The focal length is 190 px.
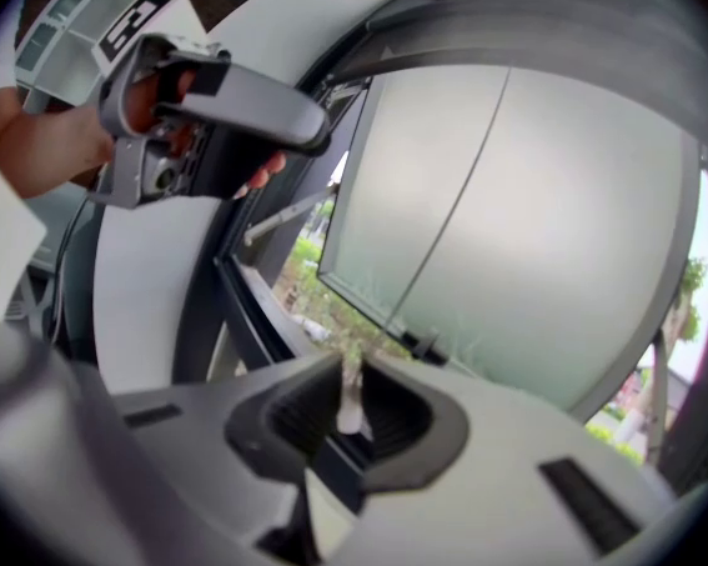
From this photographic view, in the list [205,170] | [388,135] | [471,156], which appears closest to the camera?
[205,170]

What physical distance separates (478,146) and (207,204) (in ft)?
2.043

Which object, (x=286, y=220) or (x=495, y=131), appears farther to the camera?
(x=286, y=220)

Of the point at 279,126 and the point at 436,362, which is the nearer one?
the point at 279,126

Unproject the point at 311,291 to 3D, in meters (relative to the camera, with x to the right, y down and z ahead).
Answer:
(-0.482, 0.103, 2.115)

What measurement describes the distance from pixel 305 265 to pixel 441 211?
6.471 feet

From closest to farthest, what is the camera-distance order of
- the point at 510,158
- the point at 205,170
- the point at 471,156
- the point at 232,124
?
the point at 232,124, the point at 205,170, the point at 510,158, the point at 471,156

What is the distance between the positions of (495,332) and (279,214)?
569mm

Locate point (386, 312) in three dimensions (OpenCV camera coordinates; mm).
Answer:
(87, 81, 502)

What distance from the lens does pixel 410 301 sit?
1.503 ft

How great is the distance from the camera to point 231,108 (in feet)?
0.184

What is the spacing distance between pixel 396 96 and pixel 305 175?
0.349m

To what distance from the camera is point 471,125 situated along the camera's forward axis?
289mm

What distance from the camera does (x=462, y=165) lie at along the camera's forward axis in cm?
32.7

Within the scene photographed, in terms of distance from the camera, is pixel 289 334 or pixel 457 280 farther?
pixel 457 280

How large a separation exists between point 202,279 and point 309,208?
33.8 centimetres

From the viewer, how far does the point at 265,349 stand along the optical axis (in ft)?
0.762

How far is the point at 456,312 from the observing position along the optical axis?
0.388 meters

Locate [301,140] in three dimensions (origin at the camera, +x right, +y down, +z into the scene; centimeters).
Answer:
(-2.5, -6.8, 7.4)

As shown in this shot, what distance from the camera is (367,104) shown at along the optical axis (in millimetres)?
390

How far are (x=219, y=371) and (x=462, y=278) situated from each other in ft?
2.709

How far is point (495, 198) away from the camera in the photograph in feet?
0.990

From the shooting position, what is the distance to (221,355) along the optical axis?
1.797ft
